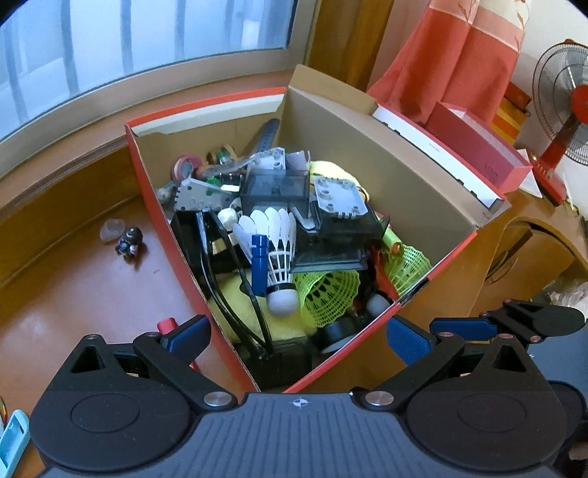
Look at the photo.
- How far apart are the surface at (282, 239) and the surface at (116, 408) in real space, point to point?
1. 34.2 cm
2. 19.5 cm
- 2.
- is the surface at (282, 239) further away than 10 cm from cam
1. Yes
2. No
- 1.
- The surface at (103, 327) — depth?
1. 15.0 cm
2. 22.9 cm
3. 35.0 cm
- 2.
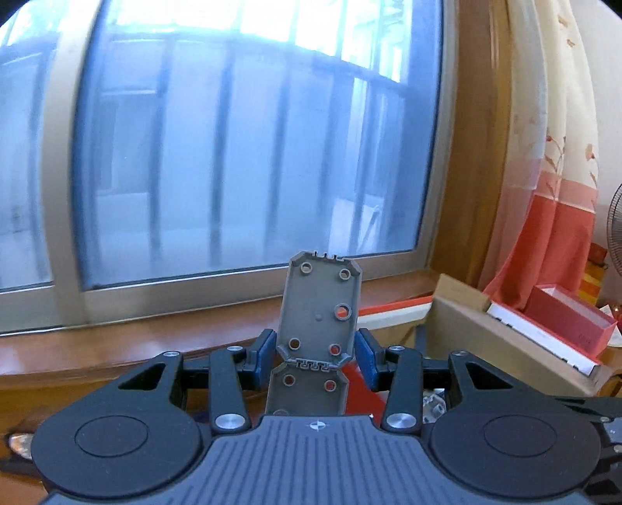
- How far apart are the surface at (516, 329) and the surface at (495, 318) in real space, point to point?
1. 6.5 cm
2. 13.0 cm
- 1.
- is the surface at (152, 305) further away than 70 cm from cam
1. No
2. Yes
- 1.
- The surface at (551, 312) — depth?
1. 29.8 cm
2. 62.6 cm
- 2.
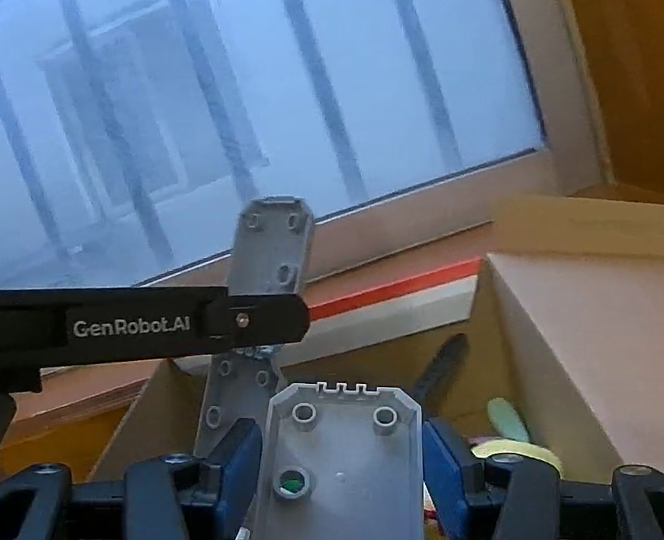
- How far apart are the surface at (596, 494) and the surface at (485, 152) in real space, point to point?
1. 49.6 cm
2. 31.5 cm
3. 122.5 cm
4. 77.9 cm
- 1.
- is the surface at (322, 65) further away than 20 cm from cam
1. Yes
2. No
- 1.
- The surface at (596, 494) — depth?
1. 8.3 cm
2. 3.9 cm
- 1.
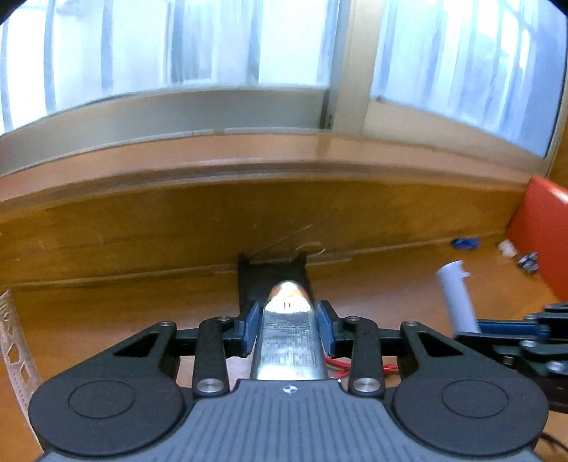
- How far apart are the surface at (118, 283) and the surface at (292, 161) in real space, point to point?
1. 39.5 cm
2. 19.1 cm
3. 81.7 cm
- 2.
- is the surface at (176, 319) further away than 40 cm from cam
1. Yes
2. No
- 2.
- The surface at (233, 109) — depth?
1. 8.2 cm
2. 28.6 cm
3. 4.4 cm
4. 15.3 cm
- 2.
